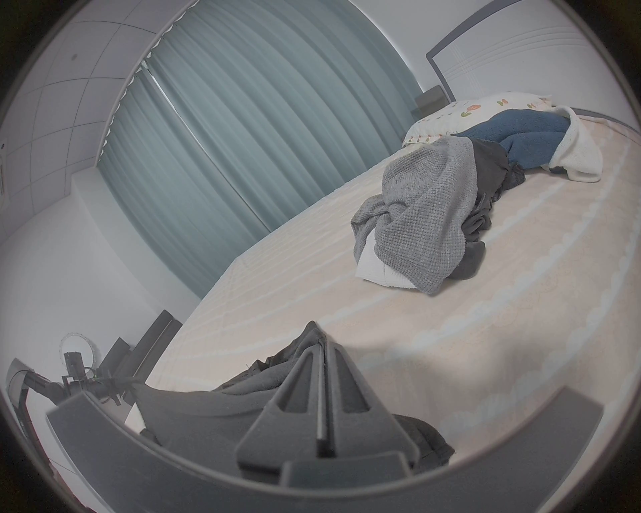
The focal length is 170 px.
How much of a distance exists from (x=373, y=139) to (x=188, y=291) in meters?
2.759

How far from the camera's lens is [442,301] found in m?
0.152

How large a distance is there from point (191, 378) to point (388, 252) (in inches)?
20.53

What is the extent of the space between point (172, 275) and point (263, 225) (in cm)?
158.0

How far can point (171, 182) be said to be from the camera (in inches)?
52.51

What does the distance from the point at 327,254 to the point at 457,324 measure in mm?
308

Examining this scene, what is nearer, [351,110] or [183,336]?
[183,336]

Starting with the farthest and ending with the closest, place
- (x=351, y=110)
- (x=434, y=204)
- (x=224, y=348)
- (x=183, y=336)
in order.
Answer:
(x=351, y=110) > (x=183, y=336) > (x=224, y=348) > (x=434, y=204)

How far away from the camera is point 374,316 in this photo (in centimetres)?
19.3

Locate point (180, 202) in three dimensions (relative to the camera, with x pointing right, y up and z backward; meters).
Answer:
(-1.464, 0.564, -1.460)

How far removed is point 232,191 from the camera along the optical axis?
1401 mm

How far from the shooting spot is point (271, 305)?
1.216 feet

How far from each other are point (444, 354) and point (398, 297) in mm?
85

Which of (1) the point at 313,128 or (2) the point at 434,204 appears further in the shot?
(1) the point at 313,128

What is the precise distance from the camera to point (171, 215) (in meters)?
1.523

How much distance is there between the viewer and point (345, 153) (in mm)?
1181

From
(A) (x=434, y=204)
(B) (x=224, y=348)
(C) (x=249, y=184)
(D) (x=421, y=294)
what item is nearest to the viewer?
(A) (x=434, y=204)

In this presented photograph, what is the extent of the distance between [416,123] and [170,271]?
2948 mm

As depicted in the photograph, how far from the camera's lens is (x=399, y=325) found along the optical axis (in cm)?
16.4

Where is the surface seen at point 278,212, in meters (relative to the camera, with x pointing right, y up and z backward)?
(-0.364, 0.383, -1.463)

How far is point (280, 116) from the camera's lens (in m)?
1.069

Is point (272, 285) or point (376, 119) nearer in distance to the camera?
point (272, 285)

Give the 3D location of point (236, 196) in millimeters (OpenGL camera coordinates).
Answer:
(-751, 541, -1425)
